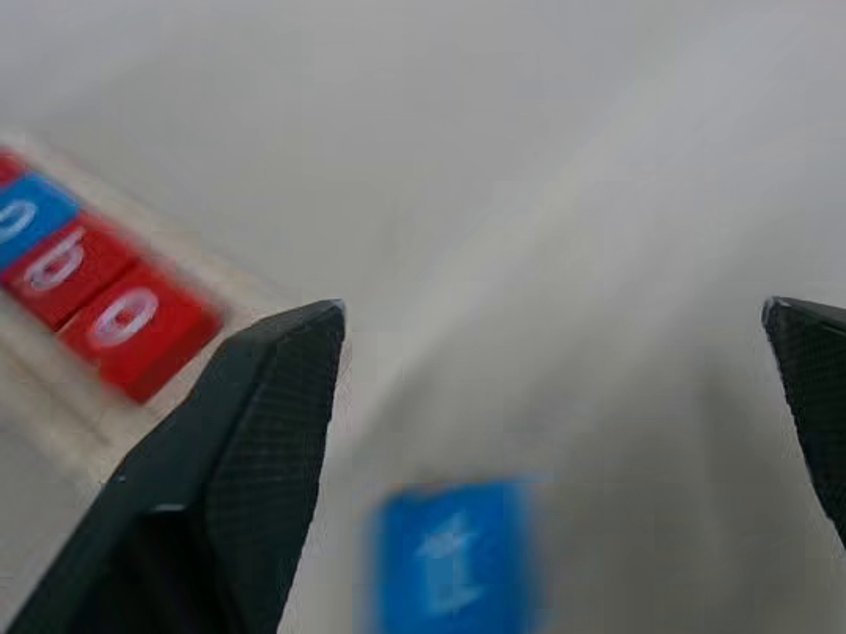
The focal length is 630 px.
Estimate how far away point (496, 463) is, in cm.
14.2
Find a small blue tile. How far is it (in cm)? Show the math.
Location: (452, 548)
Opposite edges: (376, 557), (532, 557)
Size in the image = 532 - 376 = 156 px
True size ≈ 3.2 cm
Depth = focal length * true size / size in the image = 630 * 3.2 / 156 = 12.9 cm
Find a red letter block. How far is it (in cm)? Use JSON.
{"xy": [142, 331], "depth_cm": 16.4}
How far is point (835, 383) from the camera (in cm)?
8.3
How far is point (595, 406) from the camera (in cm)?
14.7
